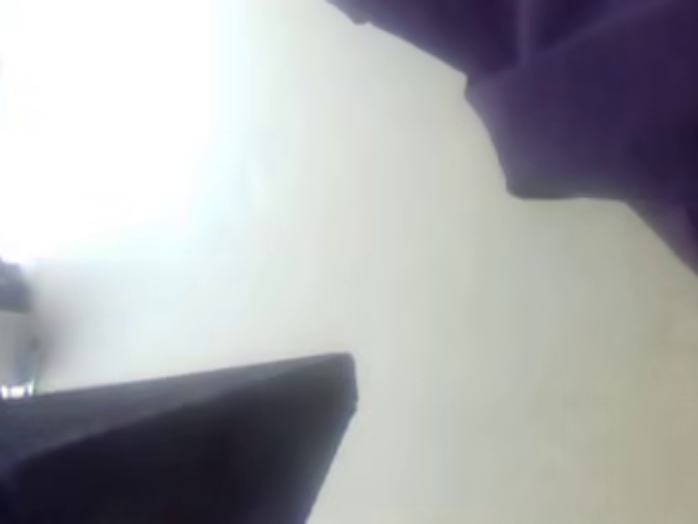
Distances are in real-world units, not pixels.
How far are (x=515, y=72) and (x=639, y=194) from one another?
0.039m

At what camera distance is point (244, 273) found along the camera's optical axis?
247mm

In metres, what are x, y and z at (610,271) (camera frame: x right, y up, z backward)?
(0.060, -0.003, -0.148)

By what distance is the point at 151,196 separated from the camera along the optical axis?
1.008ft

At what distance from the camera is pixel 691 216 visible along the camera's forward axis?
0.364 ft

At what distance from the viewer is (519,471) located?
0.161 metres

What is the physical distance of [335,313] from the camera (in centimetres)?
21.1

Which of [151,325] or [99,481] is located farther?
[151,325]

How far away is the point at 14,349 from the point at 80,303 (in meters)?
0.090

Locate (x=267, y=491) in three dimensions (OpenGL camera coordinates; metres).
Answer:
(-0.013, -0.031, -0.091)

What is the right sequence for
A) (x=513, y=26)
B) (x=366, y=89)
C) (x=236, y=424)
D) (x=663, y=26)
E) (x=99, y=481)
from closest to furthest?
1. (x=99, y=481)
2. (x=236, y=424)
3. (x=663, y=26)
4. (x=513, y=26)
5. (x=366, y=89)

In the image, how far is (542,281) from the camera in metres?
0.161

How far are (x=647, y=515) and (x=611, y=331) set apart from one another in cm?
4.4

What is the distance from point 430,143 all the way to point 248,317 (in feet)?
0.314

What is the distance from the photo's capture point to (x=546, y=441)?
156 mm

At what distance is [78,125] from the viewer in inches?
15.58

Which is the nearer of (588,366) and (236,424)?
(236,424)

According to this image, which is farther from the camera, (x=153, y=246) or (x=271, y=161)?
(x=153, y=246)

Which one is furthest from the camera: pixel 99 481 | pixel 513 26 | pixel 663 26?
pixel 513 26

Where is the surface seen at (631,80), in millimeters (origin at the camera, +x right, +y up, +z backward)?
(51, 34, -114)

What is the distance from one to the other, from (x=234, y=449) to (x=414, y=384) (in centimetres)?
10.9

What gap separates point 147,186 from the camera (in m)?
0.312

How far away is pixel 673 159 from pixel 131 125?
0.948ft
